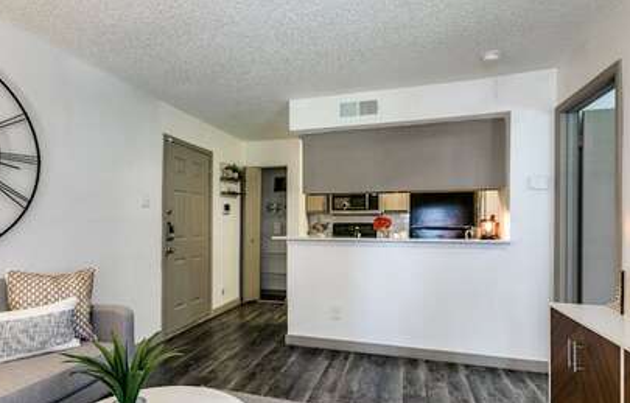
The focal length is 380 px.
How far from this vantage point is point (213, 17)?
7.69ft

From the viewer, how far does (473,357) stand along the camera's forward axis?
331 centimetres

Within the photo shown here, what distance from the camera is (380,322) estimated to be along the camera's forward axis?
3565 mm

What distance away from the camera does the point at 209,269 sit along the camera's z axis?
15.6 ft

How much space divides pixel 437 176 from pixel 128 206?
2.90m

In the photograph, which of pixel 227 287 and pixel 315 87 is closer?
pixel 315 87

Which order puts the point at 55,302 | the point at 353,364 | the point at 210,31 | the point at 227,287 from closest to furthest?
the point at 55,302 < the point at 210,31 < the point at 353,364 < the point at 227,287

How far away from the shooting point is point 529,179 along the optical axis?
3.34 m

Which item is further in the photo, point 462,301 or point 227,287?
point 227,287

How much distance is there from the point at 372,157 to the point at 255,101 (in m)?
1.32

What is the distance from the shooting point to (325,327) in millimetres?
3709

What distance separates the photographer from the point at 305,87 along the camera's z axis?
361 centimetres

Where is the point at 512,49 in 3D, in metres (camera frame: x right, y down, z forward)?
(1.41, -1.09, 2.96)

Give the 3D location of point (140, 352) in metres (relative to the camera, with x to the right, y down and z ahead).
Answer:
(-0.63, 0.54, 1.28)

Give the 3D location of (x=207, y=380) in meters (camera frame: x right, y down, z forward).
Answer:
(-0.85, 1.40, 2.80)

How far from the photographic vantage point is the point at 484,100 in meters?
3.49

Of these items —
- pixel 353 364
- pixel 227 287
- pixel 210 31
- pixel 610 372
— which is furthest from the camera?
pixel 227 287

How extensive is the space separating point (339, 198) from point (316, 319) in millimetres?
2309

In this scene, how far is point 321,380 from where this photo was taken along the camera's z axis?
2.88 meters

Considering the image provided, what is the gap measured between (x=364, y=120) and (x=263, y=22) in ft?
5.26

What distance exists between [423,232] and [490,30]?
281 cm

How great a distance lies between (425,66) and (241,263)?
378cm

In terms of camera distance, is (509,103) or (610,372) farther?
(509,103)
